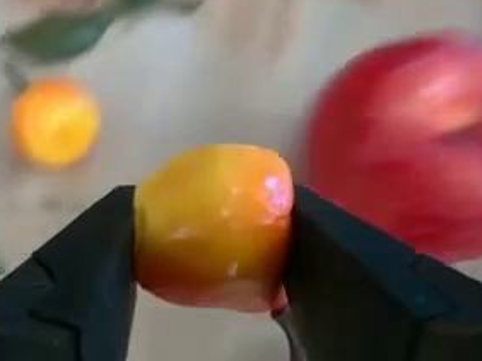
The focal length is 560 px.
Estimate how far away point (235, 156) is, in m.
0.09
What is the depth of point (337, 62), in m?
0.25
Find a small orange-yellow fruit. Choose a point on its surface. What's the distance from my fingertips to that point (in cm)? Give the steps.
Where the fingertips would meet: pixel (219, 216), depth ≈ 10.9 cm
Small orange-yellow fruit: pixel (211, 226), depth ≈ 8.7 cm
Forward = object depth - fingertip depth = 8.7 - 10.9 = -2.2 cm
Right of the fingertips ≈ -0.3 cm
Down from the fingertips ≈ -0.2 cm
Distance = √(forward² + right² + down²) = √((-2.2)² + (-0.3)² + (-0.2)²) = 2.2 cm
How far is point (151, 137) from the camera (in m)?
0.22
